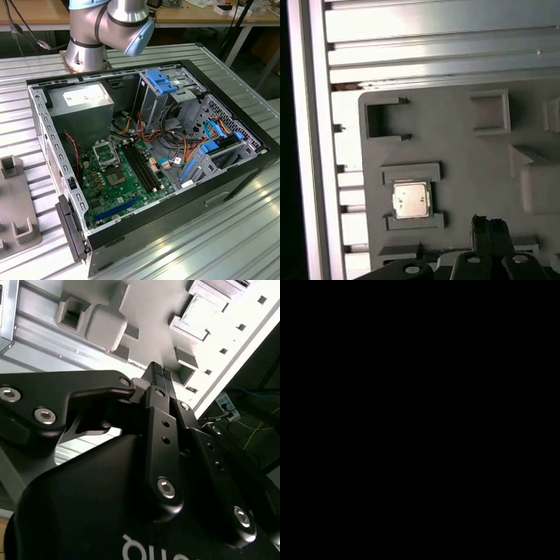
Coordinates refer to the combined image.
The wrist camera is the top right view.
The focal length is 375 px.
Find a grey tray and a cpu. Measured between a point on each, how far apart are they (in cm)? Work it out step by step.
Grey tray: at (485, 166), depth ≈ 35.7 cm
Cpu: at (411, 200), depth ≈ 34.5 cm
Difference across the image ≈ 7.4 cm
Depth difference = 35.7 - 34.5 = 1.2 cm
Total distance = sqrt(difference across the image^2 + depth difference^2) = sqrt(7.4^2 + 1.2^2) = 7.5 cm
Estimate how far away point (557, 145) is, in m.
0.358
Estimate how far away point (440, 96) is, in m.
0.357
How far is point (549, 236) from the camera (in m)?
0.358
